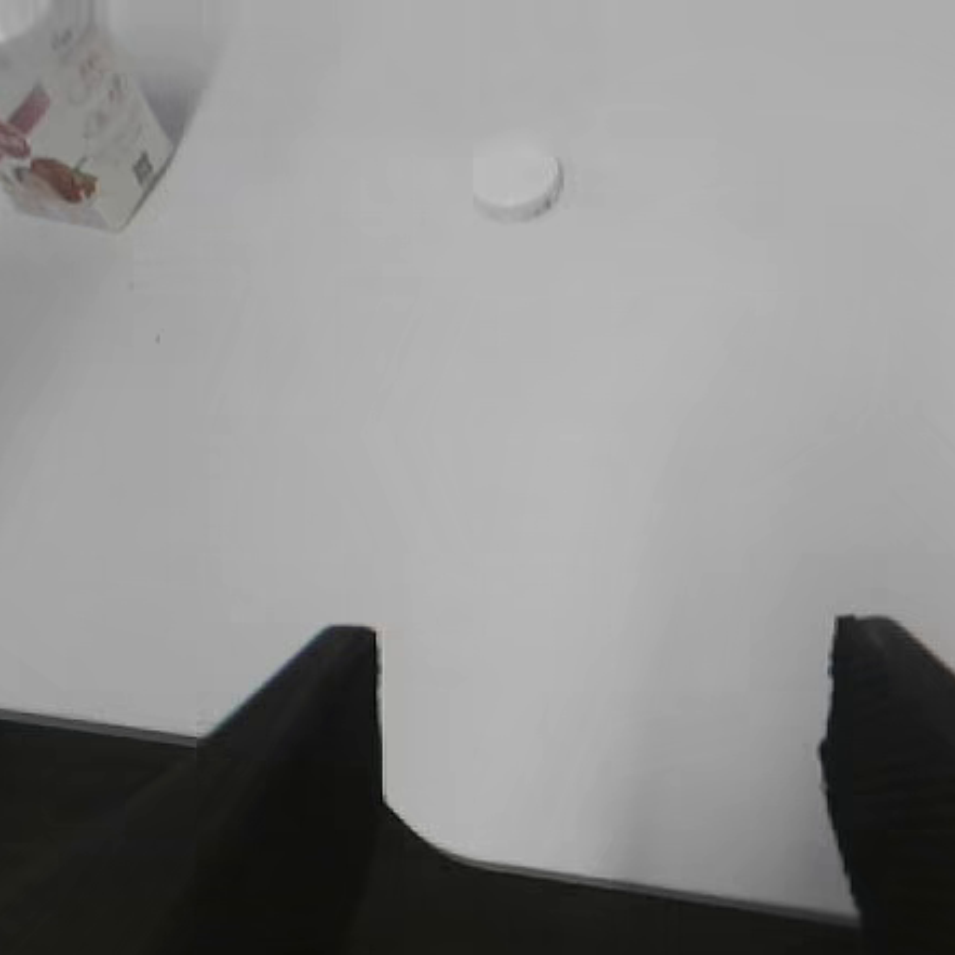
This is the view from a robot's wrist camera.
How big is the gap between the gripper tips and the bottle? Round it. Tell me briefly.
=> The bottle lies roughly 0.39 m from the fingertips.
